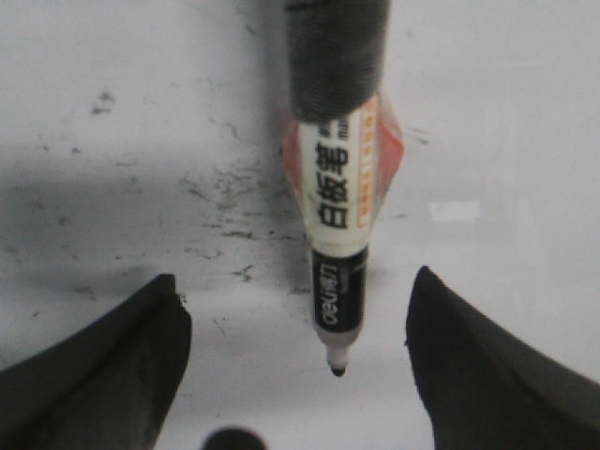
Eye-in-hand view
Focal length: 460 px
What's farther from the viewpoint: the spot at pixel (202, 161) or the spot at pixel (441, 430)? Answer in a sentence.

The spot at pixel (202, 161) is more distant.

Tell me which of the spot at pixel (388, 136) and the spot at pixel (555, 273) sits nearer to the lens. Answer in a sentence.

The spot at pixel (388, 136) is in front.

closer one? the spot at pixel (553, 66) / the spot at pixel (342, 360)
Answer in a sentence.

The spot at pixel (553, 66) is closest.

